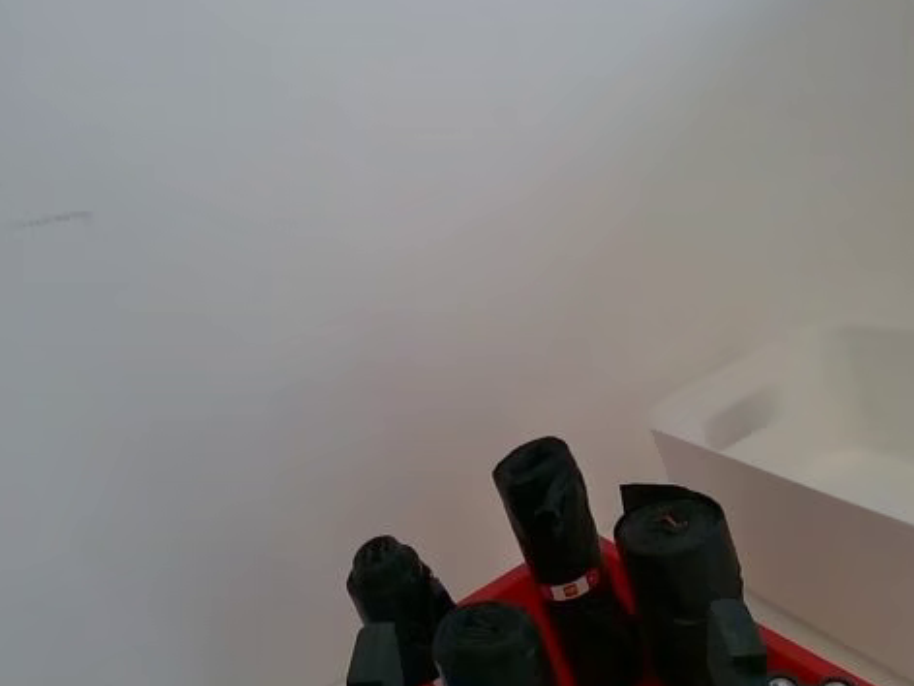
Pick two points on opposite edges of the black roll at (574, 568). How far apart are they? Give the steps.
Physical size ≈ 3.7 cm
Opposite edges: (538, 583), (601, 558)
Size in the image = √((601 − 538)² + (583 − 558)²) = 68 px
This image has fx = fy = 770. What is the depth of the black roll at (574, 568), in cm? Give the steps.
Distance from the camera = focal length × physical size ÷ size in the image = 770 × 3.7 ÷ 68 = 41.9 cm
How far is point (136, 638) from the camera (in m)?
0.472
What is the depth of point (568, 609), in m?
0.421
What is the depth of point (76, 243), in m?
0.423
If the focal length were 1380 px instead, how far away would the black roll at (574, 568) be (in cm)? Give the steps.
Distance from the camera = focal length × physical size ÷ size in the image = 1380 × 3.7 ÷ 68 = 75.1 cm
